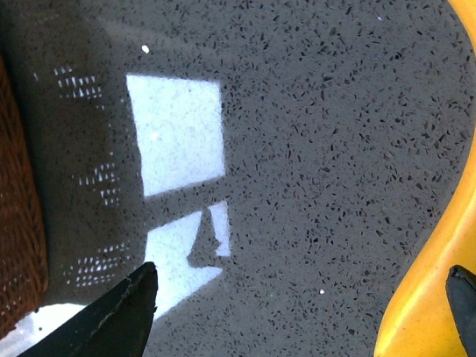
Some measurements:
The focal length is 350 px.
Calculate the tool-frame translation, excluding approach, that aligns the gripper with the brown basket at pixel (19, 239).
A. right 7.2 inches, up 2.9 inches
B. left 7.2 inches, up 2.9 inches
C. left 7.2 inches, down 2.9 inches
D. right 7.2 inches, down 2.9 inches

C. left 7.2 inches, down 2.9 inches

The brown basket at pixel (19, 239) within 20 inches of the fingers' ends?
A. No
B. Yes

B. Yes

